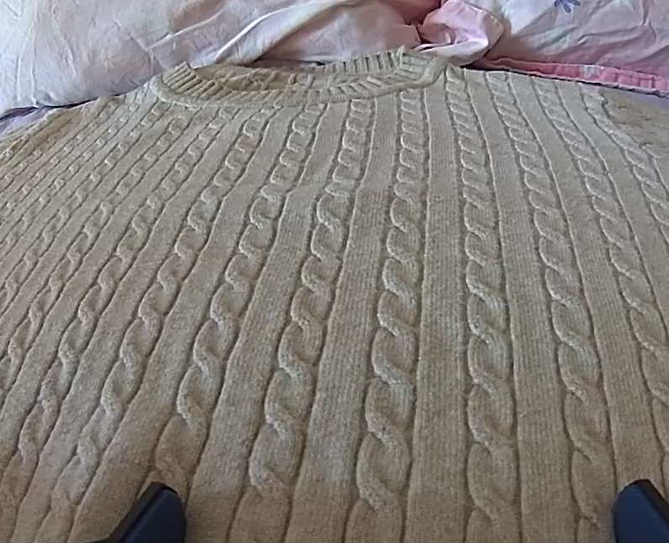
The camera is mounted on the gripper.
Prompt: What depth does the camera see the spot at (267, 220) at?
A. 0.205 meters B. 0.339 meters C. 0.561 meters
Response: A. 0.205 meters

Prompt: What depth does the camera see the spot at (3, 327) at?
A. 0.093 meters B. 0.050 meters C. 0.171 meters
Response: C. 0.171 meters

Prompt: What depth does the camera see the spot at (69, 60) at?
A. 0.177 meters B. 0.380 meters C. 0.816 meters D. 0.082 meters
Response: B. 0.380 meters

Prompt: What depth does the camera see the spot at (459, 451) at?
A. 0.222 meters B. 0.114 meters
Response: B. 0.114 meters

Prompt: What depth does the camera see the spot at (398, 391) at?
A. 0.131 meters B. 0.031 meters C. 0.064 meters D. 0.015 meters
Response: A. 0.131 meters

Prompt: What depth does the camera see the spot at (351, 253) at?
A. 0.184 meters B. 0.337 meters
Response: A. 0.184 meters

